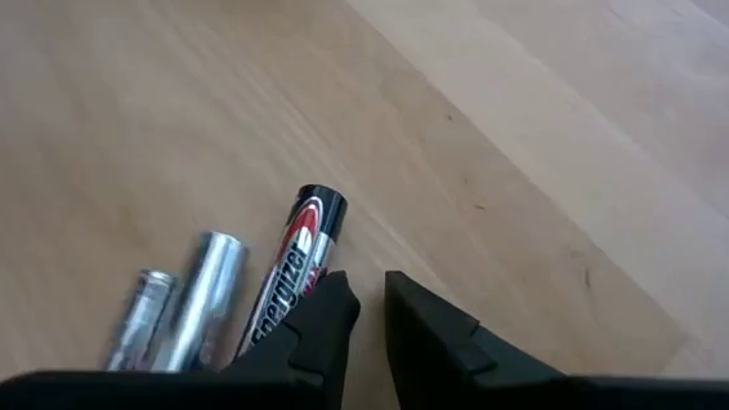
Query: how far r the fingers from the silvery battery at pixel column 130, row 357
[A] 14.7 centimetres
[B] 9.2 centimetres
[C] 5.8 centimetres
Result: C
